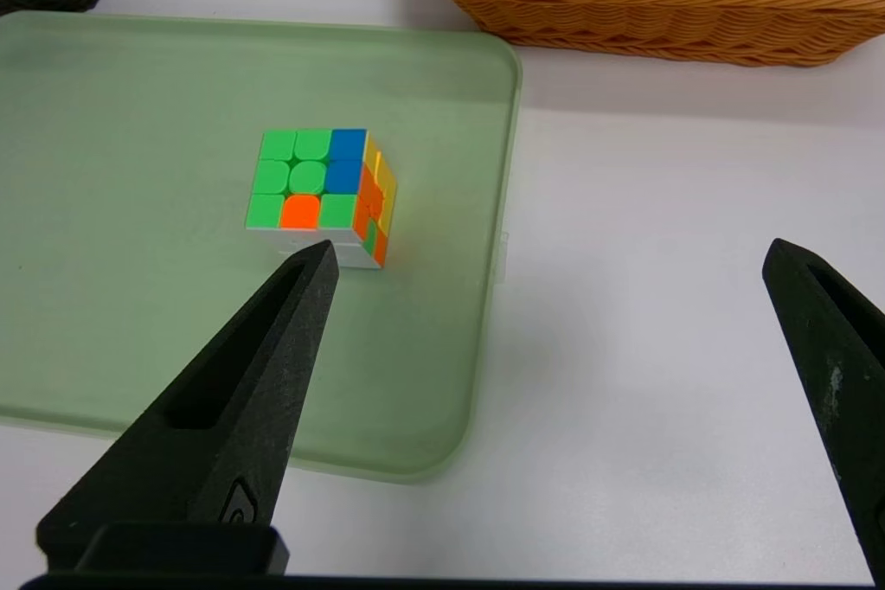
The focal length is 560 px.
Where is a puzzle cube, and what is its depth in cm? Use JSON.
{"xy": [324, 180], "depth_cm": 27.7}
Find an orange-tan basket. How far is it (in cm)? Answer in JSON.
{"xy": [743, 16], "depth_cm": 28.7}
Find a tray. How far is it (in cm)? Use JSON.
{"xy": [109, 112], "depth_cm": 37.2}
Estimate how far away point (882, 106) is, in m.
0.33
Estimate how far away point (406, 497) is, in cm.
28.3
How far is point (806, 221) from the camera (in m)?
0.31
